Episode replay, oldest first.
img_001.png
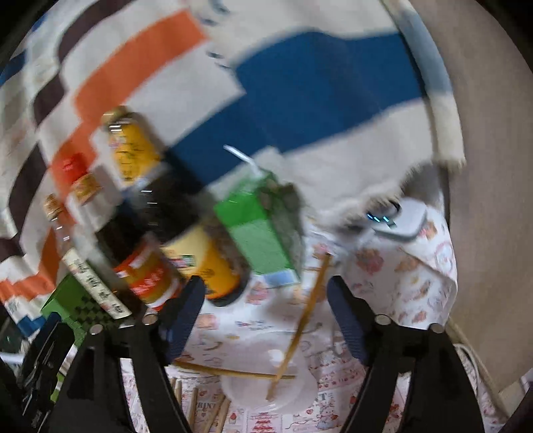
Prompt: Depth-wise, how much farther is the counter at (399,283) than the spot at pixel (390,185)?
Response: Close to 82 millimeters.

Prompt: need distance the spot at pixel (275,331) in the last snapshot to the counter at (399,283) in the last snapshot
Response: The distance is about 155 millimeters.

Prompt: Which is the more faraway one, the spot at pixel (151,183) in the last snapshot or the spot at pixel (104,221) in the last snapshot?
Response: It would be the spot at pixel (104,221) in the last snapshot.

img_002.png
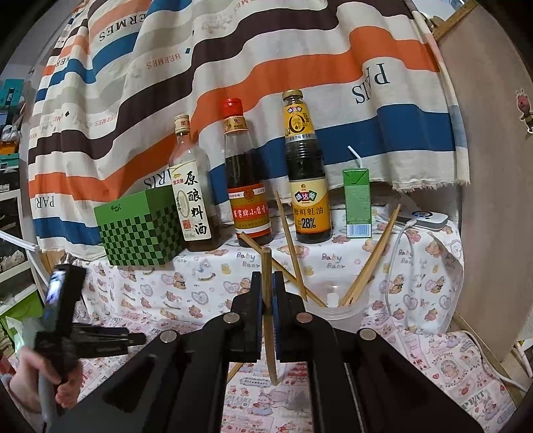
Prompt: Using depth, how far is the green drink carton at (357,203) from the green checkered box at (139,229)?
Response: Estimated: 357 millimeters.

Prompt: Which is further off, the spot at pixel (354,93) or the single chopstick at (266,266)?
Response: The farther one is the spot at pixel (354,93).

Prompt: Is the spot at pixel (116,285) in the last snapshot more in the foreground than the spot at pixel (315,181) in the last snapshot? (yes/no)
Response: no

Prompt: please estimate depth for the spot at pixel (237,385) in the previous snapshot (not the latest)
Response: Estimated at 178 millimeters.

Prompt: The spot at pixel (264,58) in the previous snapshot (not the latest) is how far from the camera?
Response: Around 81 millimeters.

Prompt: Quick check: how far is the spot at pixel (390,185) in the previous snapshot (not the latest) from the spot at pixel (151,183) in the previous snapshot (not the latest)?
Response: They're about 189 millimeters apart.

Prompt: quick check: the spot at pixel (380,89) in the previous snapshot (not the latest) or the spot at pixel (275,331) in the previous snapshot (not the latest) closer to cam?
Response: The nearer one is the spot at pixel (380,89) in the previous snapshot (not the latest).

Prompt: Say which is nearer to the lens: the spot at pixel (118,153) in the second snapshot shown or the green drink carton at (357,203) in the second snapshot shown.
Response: That's the green drink carton at (357,203) in the second snapshot shown.

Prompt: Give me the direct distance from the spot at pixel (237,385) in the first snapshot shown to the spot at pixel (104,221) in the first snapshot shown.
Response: Roughly 251 millimeters.

